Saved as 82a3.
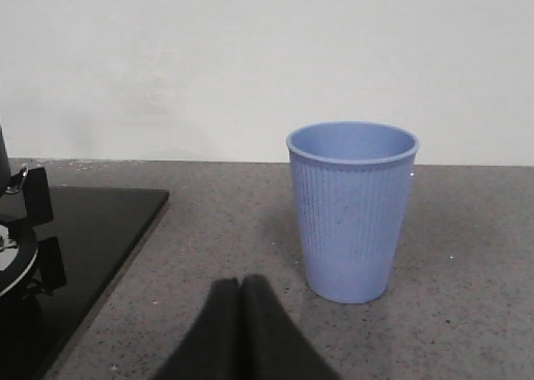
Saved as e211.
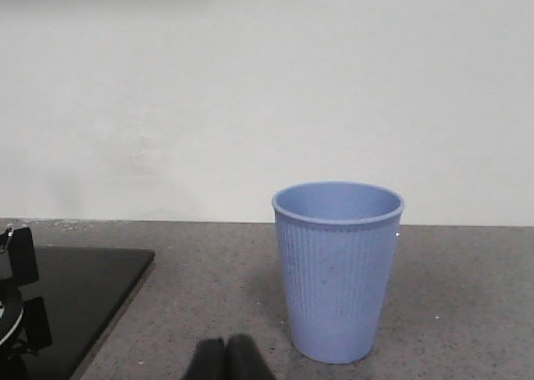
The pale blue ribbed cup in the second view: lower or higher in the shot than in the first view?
lower
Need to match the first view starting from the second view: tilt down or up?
down
